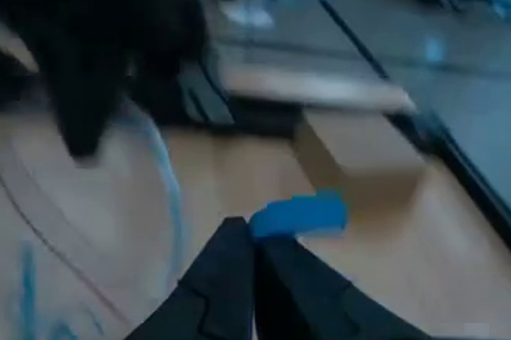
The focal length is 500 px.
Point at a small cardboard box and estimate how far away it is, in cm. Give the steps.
Location: (358, 158)
Edge pixels: (302, 121), (413, 195)
Size in pixels = sqrt((413 - 302)^2 + (195 - 121)^2) = 133 px
Actual size: about 13.9 cm
Distance from the camera = focal length * actual size / size in pixels = 500 * 13.9 / 133 = 52.3 cm
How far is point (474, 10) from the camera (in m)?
4.26
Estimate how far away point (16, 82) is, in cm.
55.7
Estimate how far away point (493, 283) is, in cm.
46.6
